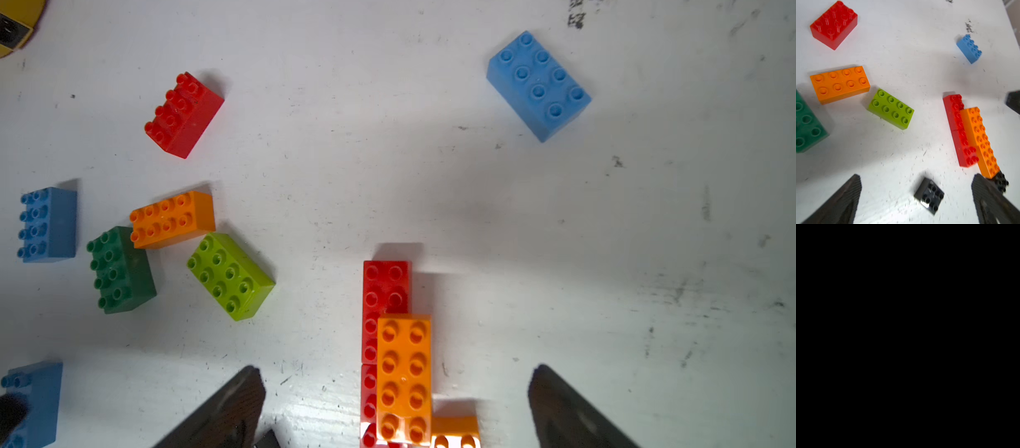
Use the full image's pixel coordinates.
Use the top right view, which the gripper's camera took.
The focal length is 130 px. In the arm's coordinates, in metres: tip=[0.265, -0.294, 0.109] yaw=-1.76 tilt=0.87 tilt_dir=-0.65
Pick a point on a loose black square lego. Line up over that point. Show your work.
Loose black square lego: at (928, 195)
Where the gripper would land: (882, 164)
Error right in the picture ≈ 0.064 m
Error up in the picture ≈ -0.041 m
Picture right, in the arm's axes = (cos(yaw), sin(yaw)) = (cos(-1.76), sin(-1.76)) = (-0.188, -0.982)
Picture up, in the arm's axes = (-sin(yaw), cos(yaw)) = (0.982, -0.188)
Move = error right × picture right + error up × picture up = 0.064 × (-0.188, -0.982) + (-0.041) × (0.982, -0.188) = (-0.052, -0.055) m
Target = tip + move = (0.265, -0.294) + (-0.052, -0.055) = (0.213, -0.349) m
Length of the move = √((-0.052)² + (-0.055)²) = 0.076 m
Lined up already (within 0.02 m)? 0.076 ≥ 0.02, so no
